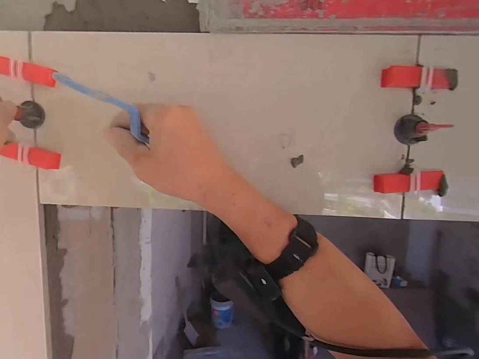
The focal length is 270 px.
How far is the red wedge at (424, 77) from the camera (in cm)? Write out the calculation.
Edges: (380, 77), (458, 80)
True span ≈ 8.4 cm
Span in pixels = √((458 - 380)² + (80 - 77)²) = 78 px
Distance from the camera = focal length × true span / span in pixels = 270 × 8.4 / 78 = 29.1 cm
